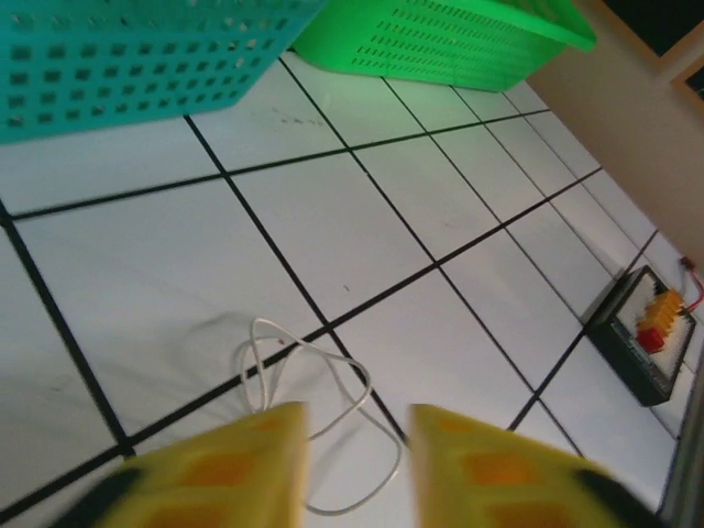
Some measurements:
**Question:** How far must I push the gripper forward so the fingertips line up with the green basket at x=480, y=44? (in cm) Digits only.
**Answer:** 34.7

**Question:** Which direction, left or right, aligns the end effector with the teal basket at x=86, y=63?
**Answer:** left

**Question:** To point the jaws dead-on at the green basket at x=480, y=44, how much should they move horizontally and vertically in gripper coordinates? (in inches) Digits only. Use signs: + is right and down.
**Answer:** 4.2, -3.1

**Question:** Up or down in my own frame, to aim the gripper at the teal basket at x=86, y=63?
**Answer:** up

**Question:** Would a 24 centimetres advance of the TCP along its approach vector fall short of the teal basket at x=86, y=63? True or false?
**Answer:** False

